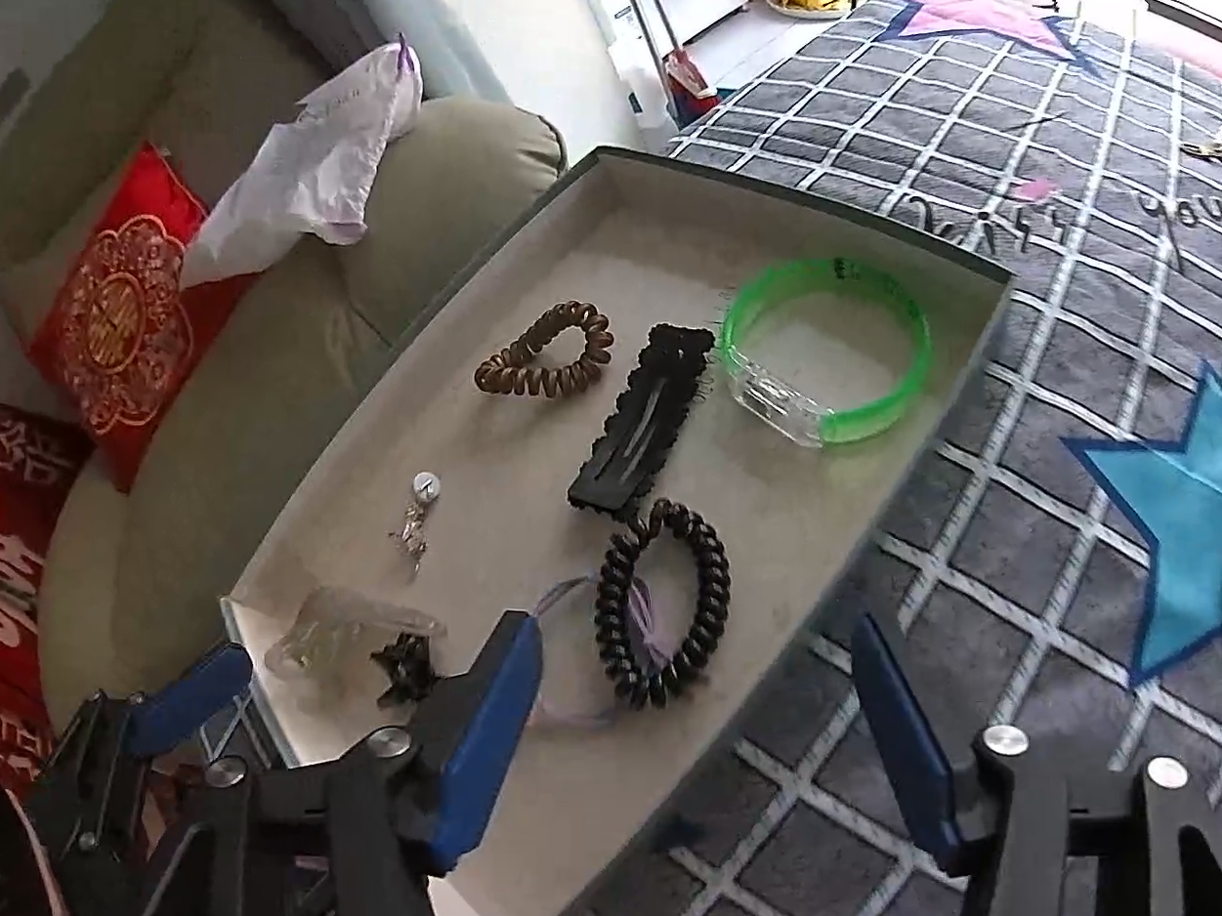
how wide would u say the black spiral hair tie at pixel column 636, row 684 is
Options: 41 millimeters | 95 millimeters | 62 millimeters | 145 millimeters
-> 41 millimeters
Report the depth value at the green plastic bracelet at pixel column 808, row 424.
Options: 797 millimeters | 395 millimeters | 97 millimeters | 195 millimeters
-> 195 millimeters
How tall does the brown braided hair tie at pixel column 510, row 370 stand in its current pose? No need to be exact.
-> 20 millimeters
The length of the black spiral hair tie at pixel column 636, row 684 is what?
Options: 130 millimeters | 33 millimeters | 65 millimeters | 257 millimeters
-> 65 millimeters
